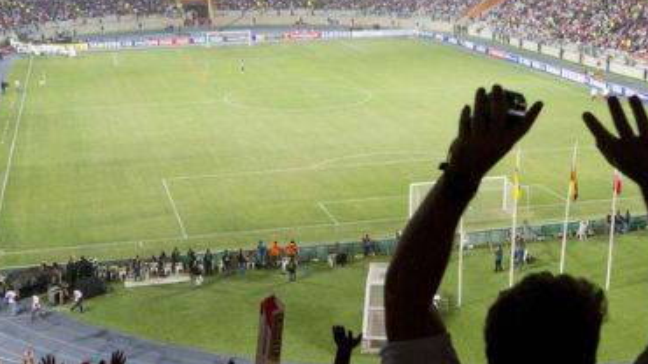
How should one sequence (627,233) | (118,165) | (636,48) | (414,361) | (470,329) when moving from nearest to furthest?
(414,361)
(470,329)
(627,233)
(118,165)
(636,48)

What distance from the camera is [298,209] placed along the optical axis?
36.3 metres

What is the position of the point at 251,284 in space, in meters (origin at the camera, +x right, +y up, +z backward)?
(-2.23, -3.14, -28.88)

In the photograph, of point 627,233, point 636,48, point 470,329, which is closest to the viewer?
point 470,329

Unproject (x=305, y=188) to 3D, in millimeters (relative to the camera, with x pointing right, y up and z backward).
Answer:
(-768, -260, -39090)

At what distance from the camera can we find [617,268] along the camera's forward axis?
29870 mm

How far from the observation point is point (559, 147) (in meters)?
45.1

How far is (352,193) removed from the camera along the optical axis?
3829cm

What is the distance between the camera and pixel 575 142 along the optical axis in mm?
44469

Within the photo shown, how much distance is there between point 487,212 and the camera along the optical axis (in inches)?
1295

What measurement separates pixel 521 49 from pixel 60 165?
42.7m

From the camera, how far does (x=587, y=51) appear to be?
6660 centimetres

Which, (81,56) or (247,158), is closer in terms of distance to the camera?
(247,158)

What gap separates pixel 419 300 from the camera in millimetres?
2675

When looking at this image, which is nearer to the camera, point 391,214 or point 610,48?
point 391,214

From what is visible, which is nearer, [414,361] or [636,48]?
[414,361]

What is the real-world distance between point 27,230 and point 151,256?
5879 millimetres

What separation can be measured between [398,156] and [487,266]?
14288 mm

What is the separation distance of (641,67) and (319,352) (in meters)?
42.9

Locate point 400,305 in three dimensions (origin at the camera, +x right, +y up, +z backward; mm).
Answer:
(213, -347, -2660)

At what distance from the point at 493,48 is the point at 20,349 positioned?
56.0m

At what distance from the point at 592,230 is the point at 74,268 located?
17.5 metres

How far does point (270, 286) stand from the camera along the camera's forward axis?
28.7 metres
